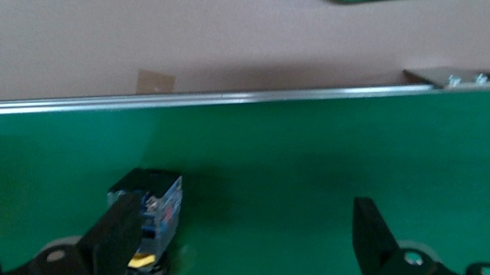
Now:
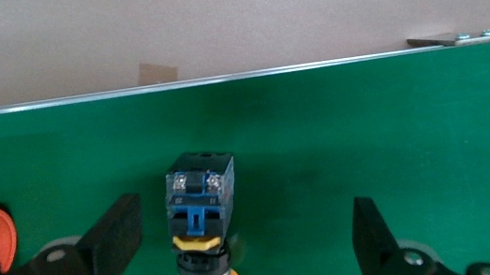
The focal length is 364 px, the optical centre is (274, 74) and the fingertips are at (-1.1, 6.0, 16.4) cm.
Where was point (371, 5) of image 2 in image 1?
[370, 32]
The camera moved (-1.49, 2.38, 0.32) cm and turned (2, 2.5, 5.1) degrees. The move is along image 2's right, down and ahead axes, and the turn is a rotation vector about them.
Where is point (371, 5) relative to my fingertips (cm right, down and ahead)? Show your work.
Same point in image 1: (370, 32)
Lens distortion: small
With the camera's turn undone = (370, 32) rotated by (-2, -2.5, -5.1) degrees = (349, 38)
Parallax in y = 38 - 5 = 33 px
Pixels from centre = 38 - 74 = -36 px
Depth = (focal length × move down - pixels from centre × move ahead) / parallax = (364 × 2.38 - (-36) × 0.32) / 33 = (866.32 - (-11.52)) / 33 = 877.84 / 33 = 26.6 cm
Right of the camera = (x - centre x) × depth / focal length = (371 - 274) × 26.6 / 364 = 7.1 cm
Down from the camera = (y - centre y) × depth / focal length = (5 - 74) × 26.6 / 364 = -5.0 cm
From the fingertips = (right, down, depth) - fingertips = (7.1, -5.0, 26.6) - (-1.1, 6.0, 16.4) = (8.2, -11.0, 10.2) cm
Between the fingers? no
